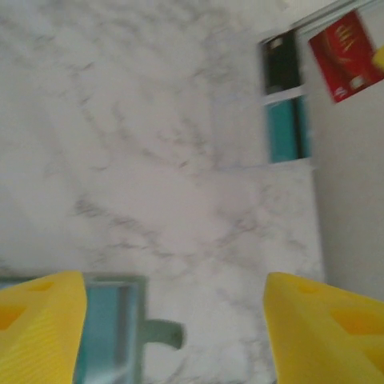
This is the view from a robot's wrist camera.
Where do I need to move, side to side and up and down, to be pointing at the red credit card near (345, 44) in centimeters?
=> Right by 17.8 cm and up by 4.6 cm
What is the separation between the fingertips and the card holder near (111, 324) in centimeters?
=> 19.4 cm
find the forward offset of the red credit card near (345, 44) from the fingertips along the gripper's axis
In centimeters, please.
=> 29.9 cm
